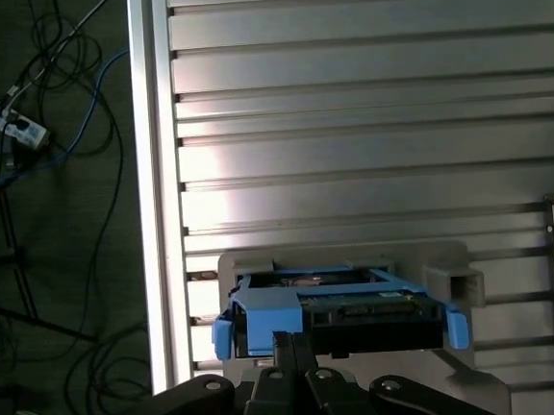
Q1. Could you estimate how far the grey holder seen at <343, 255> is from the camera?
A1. Roughly 0.335 meters from the viewpoint.

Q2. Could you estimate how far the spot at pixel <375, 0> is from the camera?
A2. Roughly 0.341 meters from the viewpoint.

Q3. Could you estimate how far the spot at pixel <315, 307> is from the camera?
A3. Roughly 0.186 meters from the viewpoint.

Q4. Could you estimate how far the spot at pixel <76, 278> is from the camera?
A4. Roughly 1.148 meters from the viewpoint.

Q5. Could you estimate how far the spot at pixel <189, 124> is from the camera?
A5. Roughly 0.336 meters from the viewpoint.

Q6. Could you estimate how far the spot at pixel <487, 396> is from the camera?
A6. Roughly 0.193 meters from the viewpoint.

